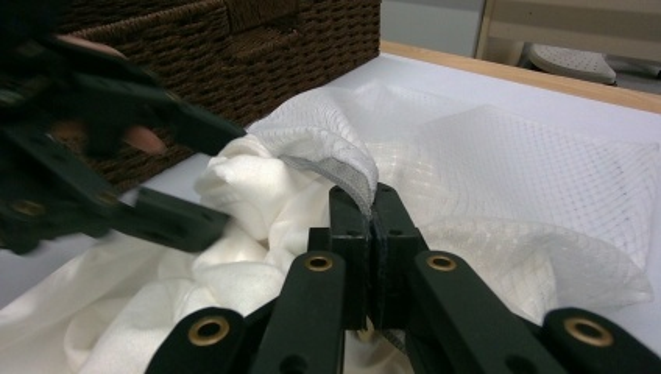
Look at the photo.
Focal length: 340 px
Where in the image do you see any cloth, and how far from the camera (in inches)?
256,211, 6 inches
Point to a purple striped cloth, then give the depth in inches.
I don't see any purple striped cloth in this image.
